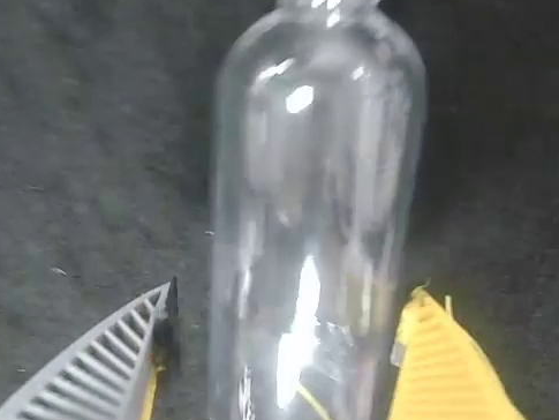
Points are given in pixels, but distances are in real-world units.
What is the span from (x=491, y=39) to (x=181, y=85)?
0.073m

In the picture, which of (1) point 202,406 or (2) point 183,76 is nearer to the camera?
(2) point 183,76

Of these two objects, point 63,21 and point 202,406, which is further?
point 202,406

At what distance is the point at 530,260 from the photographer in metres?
0.149

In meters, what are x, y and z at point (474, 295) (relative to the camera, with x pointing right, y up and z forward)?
(0.054, -0.024, 0.153)

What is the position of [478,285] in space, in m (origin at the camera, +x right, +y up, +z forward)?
(0.055, -0.021, 0.151)

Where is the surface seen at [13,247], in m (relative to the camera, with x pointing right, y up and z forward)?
(-0.075, -0.011, 0.142)

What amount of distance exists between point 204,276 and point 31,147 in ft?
0.190

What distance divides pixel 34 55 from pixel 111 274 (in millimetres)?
61

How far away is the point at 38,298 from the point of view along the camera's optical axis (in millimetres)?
149

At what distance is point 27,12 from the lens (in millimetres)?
120

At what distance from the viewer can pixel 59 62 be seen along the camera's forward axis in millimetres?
124

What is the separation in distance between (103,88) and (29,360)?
0.293ft

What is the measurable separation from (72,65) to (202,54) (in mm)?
32

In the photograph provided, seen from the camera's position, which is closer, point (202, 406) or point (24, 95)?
point (24, 95)

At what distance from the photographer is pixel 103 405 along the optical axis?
9.0cm

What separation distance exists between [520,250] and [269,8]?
0.300 ft

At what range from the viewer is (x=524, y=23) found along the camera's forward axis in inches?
4.96

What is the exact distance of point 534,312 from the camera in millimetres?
155

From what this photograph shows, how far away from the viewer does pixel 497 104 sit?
0.133 metres

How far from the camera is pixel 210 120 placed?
0.431 ft
